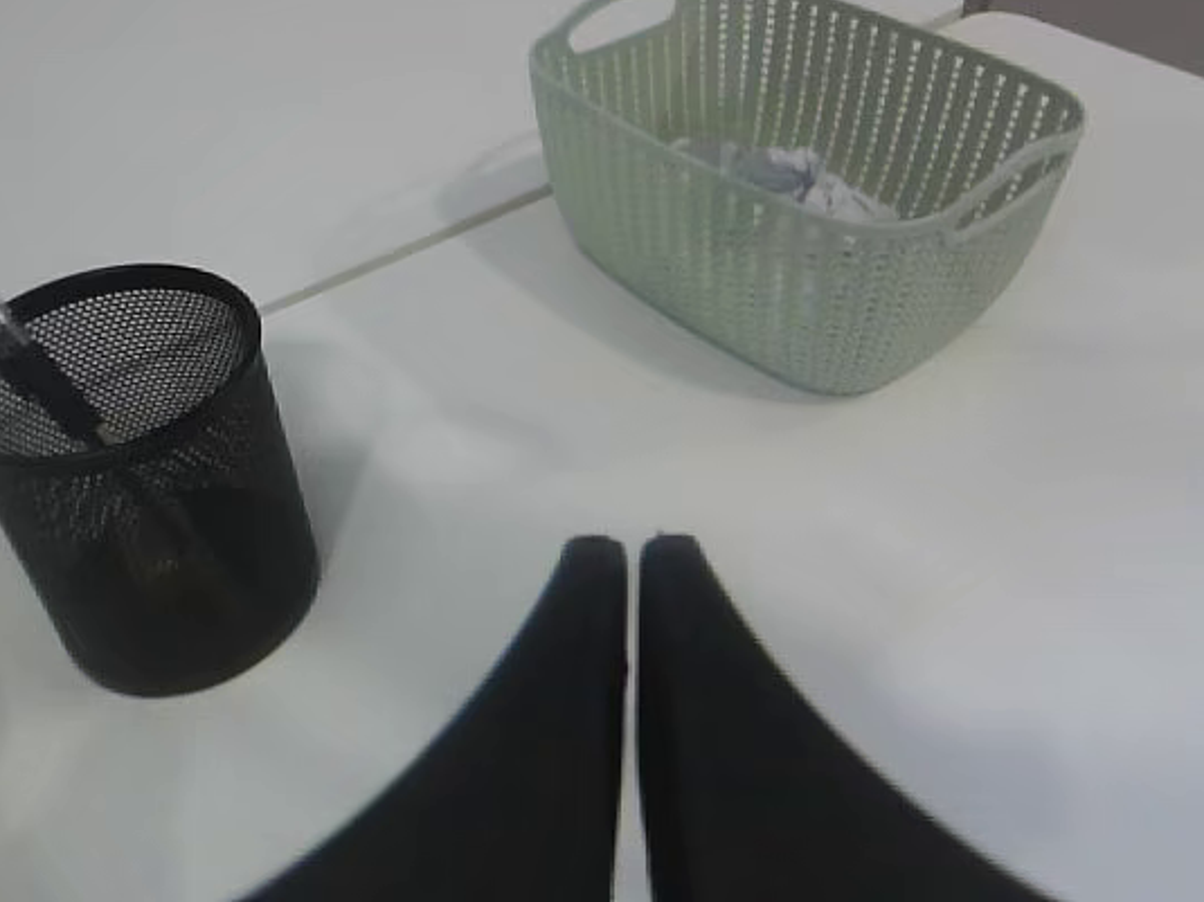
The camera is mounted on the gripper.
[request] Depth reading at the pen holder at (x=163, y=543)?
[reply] 11.7 in or so.
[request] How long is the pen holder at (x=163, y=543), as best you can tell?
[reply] It comes to about 5.0 in.
